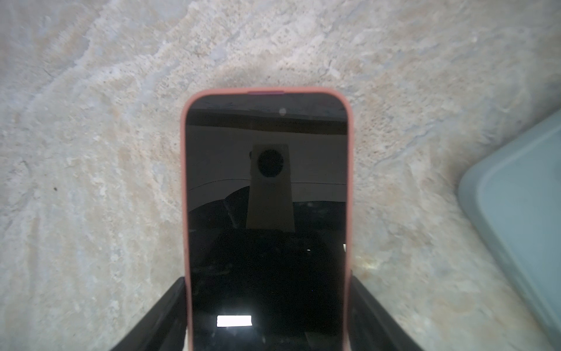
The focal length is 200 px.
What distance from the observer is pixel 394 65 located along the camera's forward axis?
0.298 ft

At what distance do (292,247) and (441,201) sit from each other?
7.3cm

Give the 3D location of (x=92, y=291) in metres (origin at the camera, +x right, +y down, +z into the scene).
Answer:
(-0.097, 0.061, 0.110)

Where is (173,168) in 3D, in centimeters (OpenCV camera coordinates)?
(-4.8, -0.4, 10.2)

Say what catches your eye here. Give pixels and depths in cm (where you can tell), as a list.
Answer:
- pale blue-green case (522, 197)
- pink case (267, 182): 8.5 cm

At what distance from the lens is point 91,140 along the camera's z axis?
10.5cm

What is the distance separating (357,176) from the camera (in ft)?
0.311

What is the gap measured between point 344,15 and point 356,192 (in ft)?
0.256

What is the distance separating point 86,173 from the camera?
0.107 meters

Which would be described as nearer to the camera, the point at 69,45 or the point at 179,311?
the point at 179,311

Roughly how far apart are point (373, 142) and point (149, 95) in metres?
0.114

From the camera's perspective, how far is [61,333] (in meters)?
0.113

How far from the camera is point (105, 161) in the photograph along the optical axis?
0.105 metres

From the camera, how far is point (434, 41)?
0.089 metres

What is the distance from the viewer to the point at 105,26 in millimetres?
102

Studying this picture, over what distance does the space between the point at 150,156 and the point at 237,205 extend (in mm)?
55
